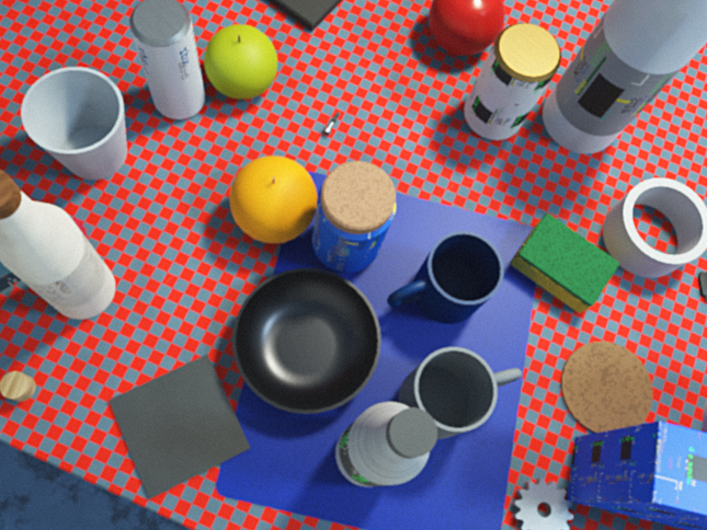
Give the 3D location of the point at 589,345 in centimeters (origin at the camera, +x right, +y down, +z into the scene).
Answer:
(23.7, 8.1, 70.0)

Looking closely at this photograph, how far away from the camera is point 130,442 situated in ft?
2.06

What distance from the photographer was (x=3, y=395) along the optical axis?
2.009 ft

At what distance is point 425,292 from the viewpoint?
656 millimetres

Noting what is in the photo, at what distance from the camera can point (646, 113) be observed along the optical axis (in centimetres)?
79.9

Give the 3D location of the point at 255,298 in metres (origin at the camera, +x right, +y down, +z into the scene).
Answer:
(-0.092, 0.031, 0.655)

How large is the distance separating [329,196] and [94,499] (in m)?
0.91

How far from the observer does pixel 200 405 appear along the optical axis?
2.111 ft

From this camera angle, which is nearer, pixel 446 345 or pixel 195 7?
pixel 446 345

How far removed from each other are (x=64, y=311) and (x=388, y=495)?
1.117 feet

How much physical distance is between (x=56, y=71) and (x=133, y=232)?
164mm

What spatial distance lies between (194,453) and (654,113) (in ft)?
2.04

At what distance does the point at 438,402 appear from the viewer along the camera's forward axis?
665 millimetres

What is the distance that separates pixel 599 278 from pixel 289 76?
391 mm

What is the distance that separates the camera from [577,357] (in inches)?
27.36

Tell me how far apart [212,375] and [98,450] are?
11.9 centimetres

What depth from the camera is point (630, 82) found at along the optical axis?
0.64 metres

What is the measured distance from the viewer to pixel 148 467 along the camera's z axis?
62.2 centimetres

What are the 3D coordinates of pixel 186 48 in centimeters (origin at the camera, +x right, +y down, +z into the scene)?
(-15.1, -19.7, 63.5)
